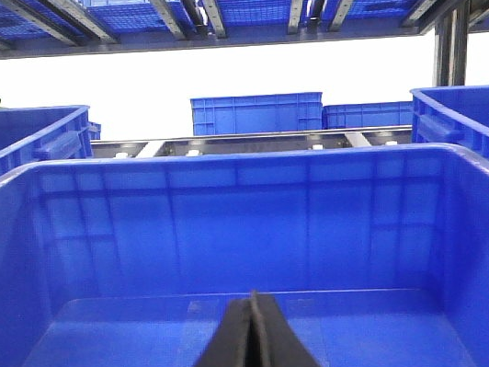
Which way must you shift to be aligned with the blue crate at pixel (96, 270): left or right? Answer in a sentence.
Horizontally, the blue crate at pixel (96, 270) is offset from the gripper to the left.

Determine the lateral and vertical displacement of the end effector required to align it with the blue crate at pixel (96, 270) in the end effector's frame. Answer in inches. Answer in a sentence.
Aligning the claw with the blue crate at pixel (96, 270) in gripper coordinates takes 6.5 inches to the left and 6.7 inches down.

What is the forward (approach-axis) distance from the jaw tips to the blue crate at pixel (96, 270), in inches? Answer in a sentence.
The approach depth from the fingertips to the blue crate at pixel (96, 270) is about 13.5 inches.

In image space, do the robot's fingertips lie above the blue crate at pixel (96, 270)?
No.

